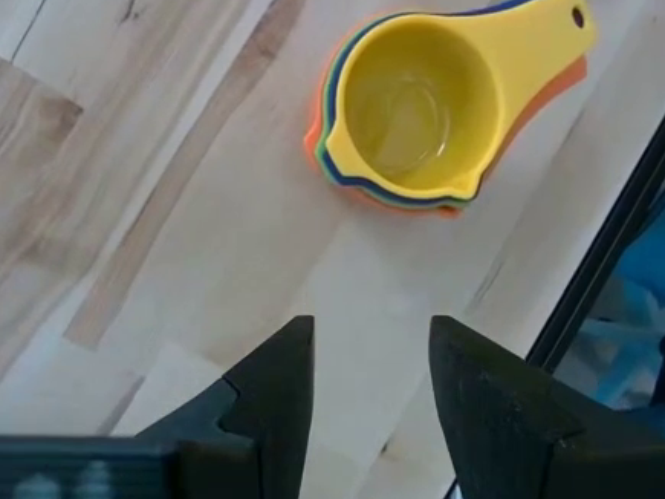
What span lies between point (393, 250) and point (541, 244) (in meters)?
0.09

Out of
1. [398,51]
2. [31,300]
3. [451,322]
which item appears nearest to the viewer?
[451,322]

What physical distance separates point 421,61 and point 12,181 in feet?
0.62

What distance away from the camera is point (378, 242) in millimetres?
266

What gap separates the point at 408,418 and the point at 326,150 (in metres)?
0.17

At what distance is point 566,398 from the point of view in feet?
0.23

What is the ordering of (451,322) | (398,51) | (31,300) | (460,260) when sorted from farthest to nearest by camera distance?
(460,260)
(31,300)
(398,51)
(451,322)

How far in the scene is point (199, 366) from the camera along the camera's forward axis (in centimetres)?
25.0

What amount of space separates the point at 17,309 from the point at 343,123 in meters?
0.17

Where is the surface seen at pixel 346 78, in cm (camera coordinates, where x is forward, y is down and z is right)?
(19.3, -6.6, 0.5)

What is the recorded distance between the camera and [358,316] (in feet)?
0.88

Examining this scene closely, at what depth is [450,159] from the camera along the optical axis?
222mm

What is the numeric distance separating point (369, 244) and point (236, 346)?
8.7cm

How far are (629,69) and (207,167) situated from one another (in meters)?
0.25

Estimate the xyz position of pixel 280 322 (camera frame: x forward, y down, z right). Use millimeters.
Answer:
(257, 38, -27)

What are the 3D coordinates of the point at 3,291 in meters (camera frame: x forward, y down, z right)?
(0.226, 0.019, -0.151)

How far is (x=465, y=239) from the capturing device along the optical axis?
278 mm

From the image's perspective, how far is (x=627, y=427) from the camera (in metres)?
0.06

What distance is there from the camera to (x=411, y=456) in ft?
0.93

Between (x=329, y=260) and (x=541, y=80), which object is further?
(x=329, y=260)

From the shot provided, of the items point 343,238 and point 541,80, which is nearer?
point 541,80

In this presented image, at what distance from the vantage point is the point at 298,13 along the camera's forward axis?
24.6 cm

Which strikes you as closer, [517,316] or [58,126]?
[58,126]
